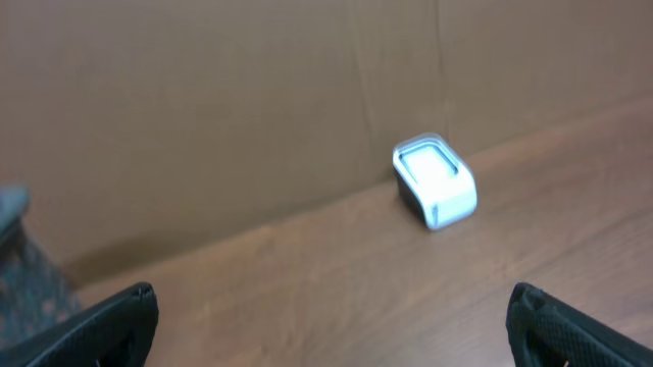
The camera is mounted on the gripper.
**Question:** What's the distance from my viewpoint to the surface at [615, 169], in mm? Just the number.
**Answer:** 518

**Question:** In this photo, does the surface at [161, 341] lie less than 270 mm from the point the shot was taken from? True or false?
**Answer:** false

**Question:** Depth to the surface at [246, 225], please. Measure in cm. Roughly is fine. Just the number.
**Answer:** 66

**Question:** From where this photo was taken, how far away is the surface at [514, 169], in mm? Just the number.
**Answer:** 583

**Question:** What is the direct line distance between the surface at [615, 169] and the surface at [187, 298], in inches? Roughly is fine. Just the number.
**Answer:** 28

